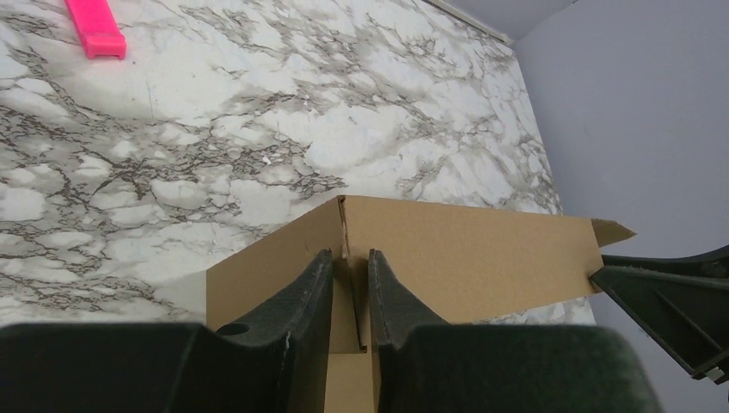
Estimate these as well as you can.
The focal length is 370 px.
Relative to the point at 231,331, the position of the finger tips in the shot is higher.
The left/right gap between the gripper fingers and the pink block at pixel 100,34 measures 18.2 cm to the left.
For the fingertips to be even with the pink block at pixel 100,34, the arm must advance 18.5 cm.
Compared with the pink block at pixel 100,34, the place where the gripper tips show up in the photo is lower.
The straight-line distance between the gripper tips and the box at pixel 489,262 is 8.8 cm.
